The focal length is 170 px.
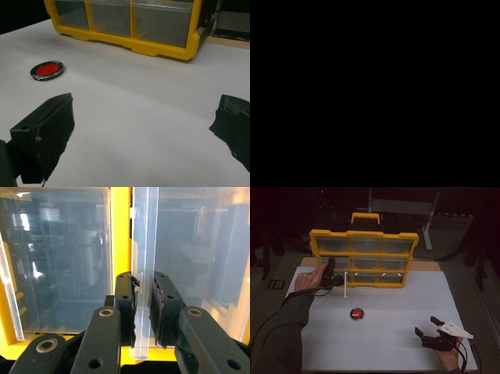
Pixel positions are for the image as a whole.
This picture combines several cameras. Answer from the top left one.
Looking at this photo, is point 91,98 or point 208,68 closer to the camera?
point 91,98

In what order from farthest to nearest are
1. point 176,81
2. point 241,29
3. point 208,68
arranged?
point 241,29
point 208,68
point 176,81

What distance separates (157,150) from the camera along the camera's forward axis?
184 mm

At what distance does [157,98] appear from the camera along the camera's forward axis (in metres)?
0.249

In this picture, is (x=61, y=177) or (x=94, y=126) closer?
(x=61, y=177)

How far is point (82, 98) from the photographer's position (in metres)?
0.261

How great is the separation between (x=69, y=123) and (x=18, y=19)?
0.771 meters

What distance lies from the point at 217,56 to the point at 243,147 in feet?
1.017

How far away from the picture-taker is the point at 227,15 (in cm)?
128.3

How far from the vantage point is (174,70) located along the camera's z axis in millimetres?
306

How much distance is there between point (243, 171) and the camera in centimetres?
16.0

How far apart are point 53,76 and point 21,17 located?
1.781 ft

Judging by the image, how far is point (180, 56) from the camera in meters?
0.316

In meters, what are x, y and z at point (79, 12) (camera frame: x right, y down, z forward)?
(-0.108, -0.196, 0.407)

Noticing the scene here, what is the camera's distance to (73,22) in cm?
43.8

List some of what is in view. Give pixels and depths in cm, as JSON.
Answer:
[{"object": "disc", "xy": [47, 70], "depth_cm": 31.9}, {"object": "organizer", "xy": [145, 46], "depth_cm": 34.5}]

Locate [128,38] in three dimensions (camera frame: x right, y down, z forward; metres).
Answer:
(0.008, -0.120, 0.370)

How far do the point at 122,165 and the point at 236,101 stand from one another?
13.0 cm
